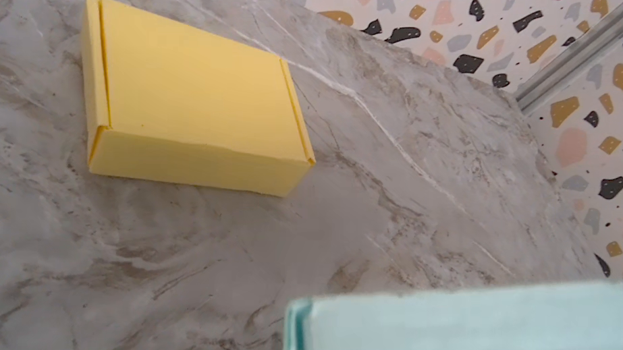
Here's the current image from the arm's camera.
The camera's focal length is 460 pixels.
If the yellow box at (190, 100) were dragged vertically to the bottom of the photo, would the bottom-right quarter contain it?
no
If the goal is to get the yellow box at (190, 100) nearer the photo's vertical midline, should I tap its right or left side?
left
